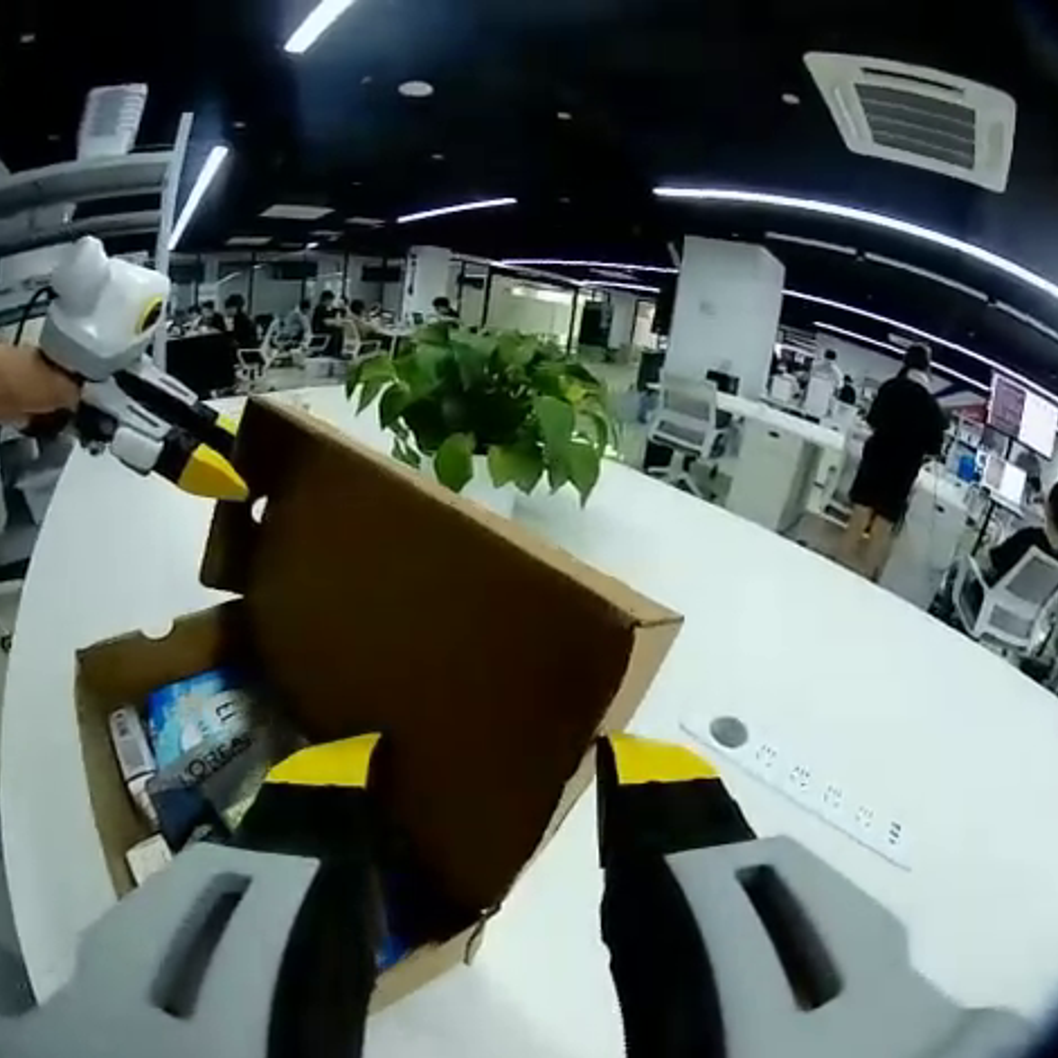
Operator: Which wording, closer to or farther from, turns 'the potted green plant is ___ the lens than the socket strip' into an incorrect statement?
Robot: closer to
Operator: In a coordinate system for this image where y increases upward, would the socket strip get a higher y value than the potted green plant?
Robot: no
Operator: Leave the rightmost of the two items and take the other. Which one gets taken, the socket strip or the potted green plant?
Robot: the potted green plant
Operator: If the camera were pointing due north, would the potted green plant be west or east of the socket strip?
Robot: west
Operator: If I tell someone to run a cable straight from the camera to one object, which needs more cable, the socket strip or the potted green plant?
Robot: the potted green plant
Operator: If the picture were flipped upside down, would the socket strip be above the potted green plant?
Robot: yes
